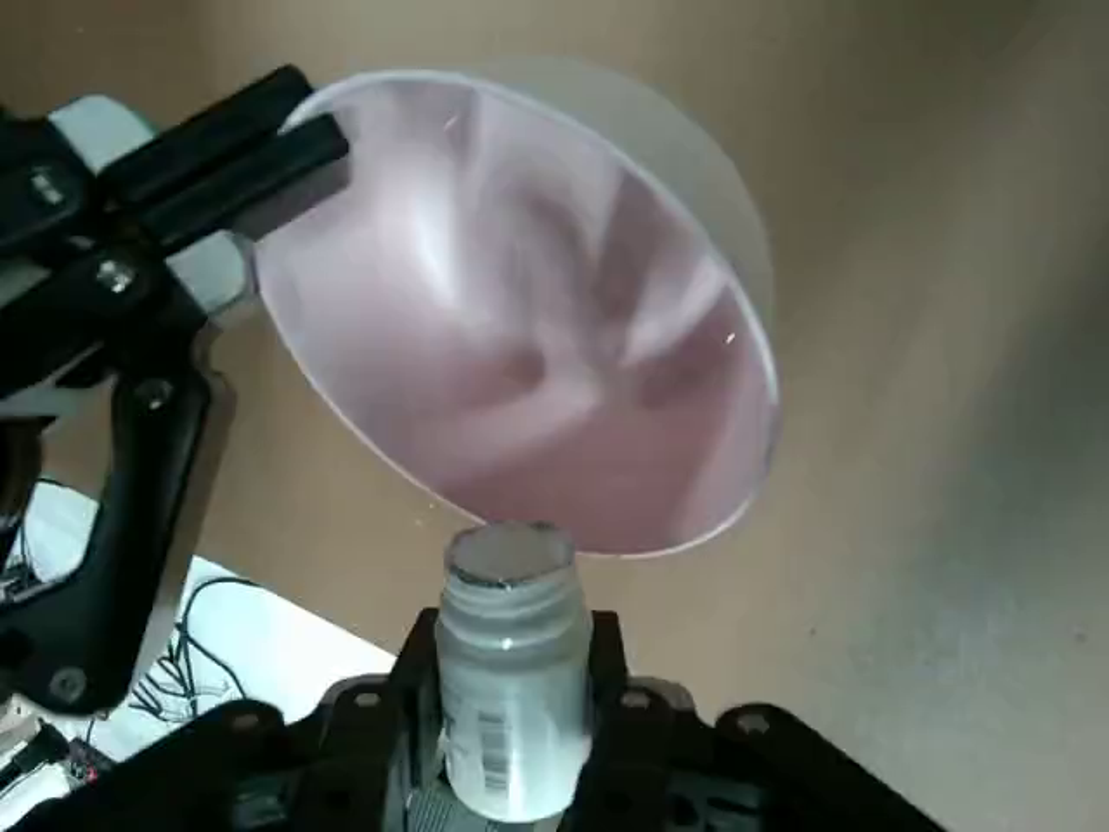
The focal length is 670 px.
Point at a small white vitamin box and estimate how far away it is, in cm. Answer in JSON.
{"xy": [508, 676], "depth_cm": 12.4}
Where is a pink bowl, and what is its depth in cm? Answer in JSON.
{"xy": [518, 345], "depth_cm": 21.5}
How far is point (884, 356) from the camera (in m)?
0.347
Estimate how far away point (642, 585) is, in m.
0.478
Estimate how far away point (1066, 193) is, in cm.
28.9
